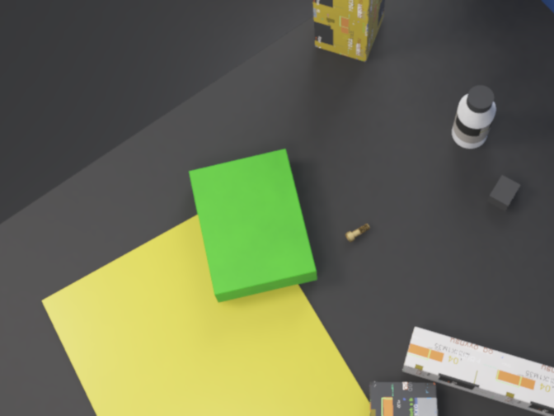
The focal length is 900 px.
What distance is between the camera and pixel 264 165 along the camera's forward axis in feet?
3.590

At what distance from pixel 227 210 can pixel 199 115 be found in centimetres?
15.8

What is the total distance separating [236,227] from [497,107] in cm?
36.7

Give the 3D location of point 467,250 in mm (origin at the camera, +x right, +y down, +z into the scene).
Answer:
(228, 51, 1081)

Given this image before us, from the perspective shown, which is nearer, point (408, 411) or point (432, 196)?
point (408, 411)

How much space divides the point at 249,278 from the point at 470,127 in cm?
31.7

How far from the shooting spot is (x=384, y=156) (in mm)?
1131

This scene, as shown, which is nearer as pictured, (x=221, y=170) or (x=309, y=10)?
(x=221, y=170)

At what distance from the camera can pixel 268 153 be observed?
1.100m

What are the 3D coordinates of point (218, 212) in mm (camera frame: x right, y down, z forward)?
(-69, 5, 1077)

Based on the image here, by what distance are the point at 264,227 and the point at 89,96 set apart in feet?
3.825

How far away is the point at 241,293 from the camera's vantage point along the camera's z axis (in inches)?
41.73

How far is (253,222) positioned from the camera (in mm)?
1070

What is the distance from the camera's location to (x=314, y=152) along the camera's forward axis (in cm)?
113.9

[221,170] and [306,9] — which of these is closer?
[221,170]

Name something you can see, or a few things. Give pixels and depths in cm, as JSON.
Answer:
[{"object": "bolt", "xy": [356, 233], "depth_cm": 108.8}, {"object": "box", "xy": [252, 226], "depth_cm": 106.8}, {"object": "block", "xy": [503, 192], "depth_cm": 108.3}, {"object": "bottle", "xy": [474, 117], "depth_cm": 105.7}]

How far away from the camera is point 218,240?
1065 mm

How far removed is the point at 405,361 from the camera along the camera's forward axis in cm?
101.6
